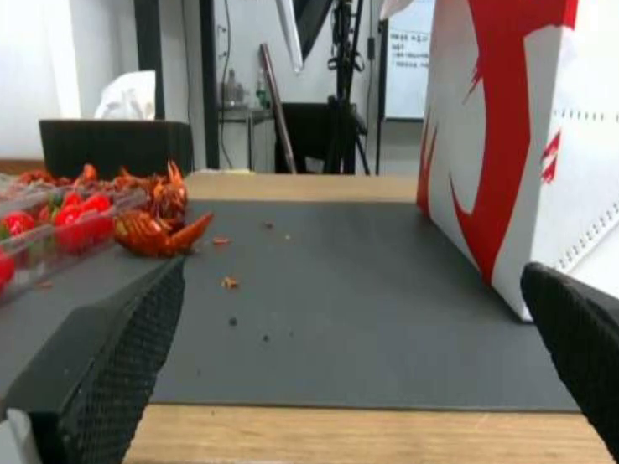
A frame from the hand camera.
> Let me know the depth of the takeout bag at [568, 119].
8.9 in
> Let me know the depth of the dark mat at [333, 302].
10.9 in
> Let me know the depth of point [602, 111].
8.9 in
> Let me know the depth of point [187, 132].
30.5 in
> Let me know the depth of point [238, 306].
10.7 in
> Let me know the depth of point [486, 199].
11.8 in
